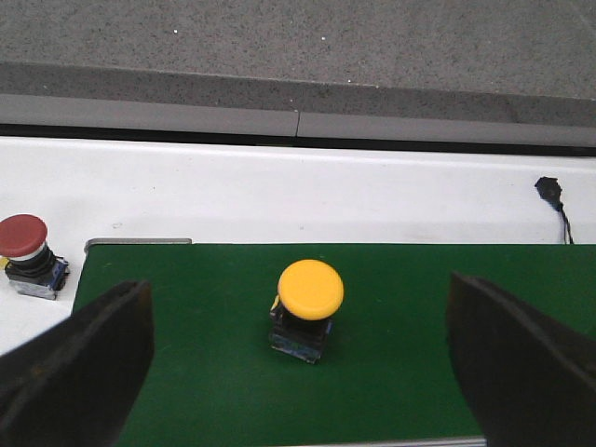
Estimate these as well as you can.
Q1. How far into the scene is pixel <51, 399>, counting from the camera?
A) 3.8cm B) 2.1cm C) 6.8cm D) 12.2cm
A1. C

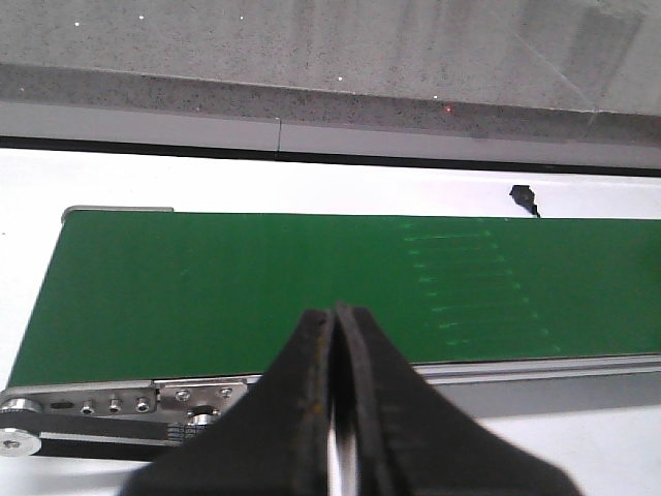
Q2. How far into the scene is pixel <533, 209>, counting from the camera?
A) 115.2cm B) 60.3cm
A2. B

